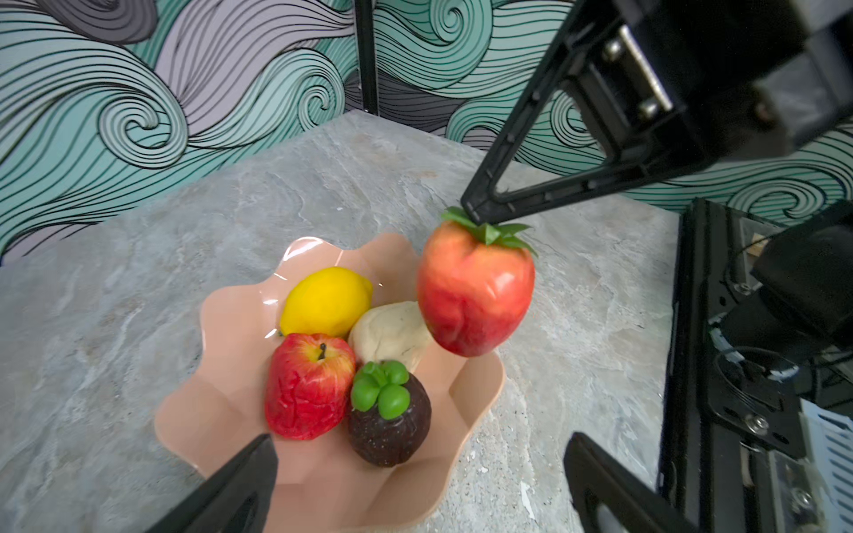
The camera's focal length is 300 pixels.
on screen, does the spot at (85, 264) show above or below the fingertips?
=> In the picture, the spot at (85, 264) is above the fingertips.
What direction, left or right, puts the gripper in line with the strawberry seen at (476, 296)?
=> Right, I think.
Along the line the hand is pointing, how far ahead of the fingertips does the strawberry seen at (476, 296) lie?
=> Roughly 2 inches.
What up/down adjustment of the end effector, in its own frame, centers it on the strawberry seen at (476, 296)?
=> Shift 1 inch up.
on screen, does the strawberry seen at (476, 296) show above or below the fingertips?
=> The strawberry seen at (476, 296) appears above the fingertips in the image.
